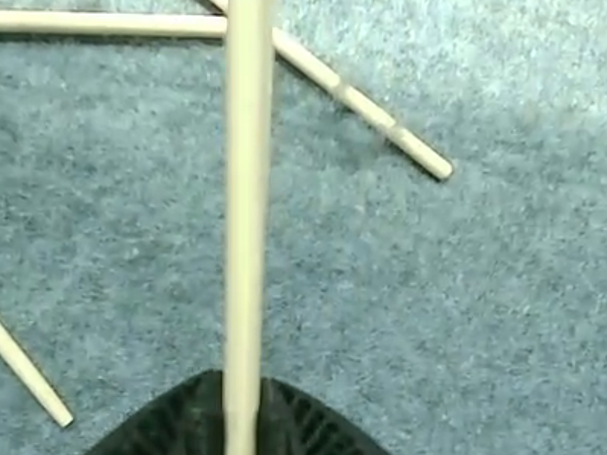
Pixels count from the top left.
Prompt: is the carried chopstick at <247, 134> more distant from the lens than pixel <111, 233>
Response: no

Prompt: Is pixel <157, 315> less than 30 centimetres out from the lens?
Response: yes

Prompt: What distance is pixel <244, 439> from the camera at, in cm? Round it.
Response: approximately 12 centimetres

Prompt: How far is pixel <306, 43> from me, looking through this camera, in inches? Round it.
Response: approximately 8 inches

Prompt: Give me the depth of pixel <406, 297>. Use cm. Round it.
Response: approximately 22 centimetres

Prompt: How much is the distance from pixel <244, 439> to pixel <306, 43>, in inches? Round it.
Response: approximately 5 inches

